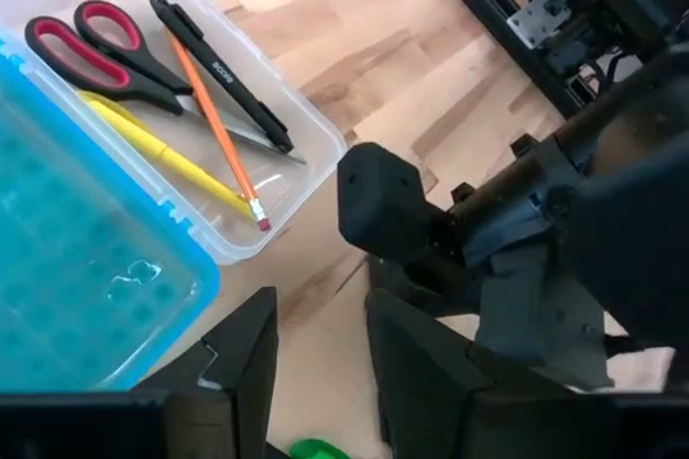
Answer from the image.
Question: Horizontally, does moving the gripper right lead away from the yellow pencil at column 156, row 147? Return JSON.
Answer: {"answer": true}

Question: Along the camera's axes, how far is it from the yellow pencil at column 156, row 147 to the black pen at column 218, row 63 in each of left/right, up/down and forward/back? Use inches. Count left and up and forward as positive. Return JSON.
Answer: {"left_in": -1, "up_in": 3, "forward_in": 2}

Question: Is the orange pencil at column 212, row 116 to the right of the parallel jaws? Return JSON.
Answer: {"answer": false}

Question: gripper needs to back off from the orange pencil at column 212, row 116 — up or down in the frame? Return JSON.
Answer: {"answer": "down"}

